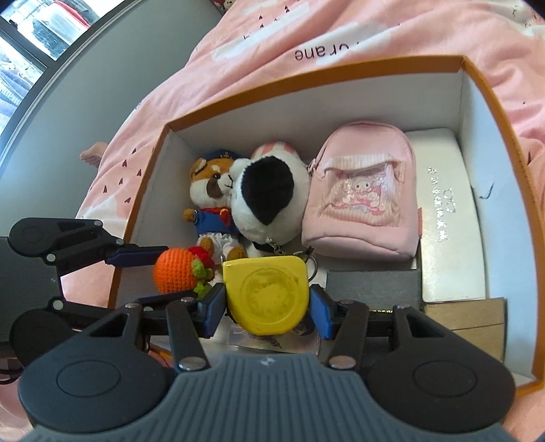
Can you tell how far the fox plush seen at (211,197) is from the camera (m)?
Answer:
It's roughly 0.227 meters from the lens.
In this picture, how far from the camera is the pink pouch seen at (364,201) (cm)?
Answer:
About 17.3 centimeters from the camera.
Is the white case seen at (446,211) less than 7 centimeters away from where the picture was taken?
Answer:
No.
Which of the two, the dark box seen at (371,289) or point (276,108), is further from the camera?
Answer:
Point (276,108) is the farther one.
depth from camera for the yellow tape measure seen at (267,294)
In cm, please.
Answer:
Roughly 12.5 centimeters from the viewpoint.
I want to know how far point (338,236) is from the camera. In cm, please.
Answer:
It's 17.0 centimeters away.
